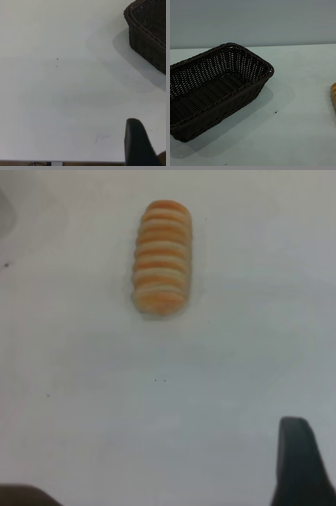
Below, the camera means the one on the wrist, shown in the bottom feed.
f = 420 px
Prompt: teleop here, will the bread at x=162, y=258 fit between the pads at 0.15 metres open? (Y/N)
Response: Y

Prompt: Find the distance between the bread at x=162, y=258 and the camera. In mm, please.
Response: 459

